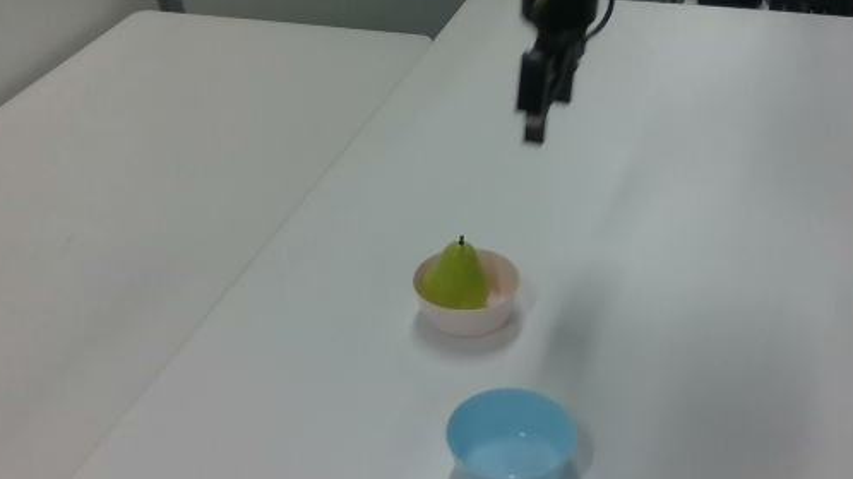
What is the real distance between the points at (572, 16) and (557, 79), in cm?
6.4
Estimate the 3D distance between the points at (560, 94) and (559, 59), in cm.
10.1
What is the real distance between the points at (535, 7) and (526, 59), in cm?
5.0
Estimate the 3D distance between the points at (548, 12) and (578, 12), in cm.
2.7
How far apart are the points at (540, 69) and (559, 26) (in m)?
0.045
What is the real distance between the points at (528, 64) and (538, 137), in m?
0.086
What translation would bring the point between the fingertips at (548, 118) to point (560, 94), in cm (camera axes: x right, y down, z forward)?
1.6, -3.0, 2.8
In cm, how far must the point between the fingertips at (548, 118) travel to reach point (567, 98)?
4.4
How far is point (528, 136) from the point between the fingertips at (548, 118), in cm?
5.5
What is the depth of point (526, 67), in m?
0.987
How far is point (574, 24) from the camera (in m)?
0.986
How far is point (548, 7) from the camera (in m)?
0.978
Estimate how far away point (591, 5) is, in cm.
98.5
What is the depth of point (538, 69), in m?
0.983
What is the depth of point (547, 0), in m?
0.976
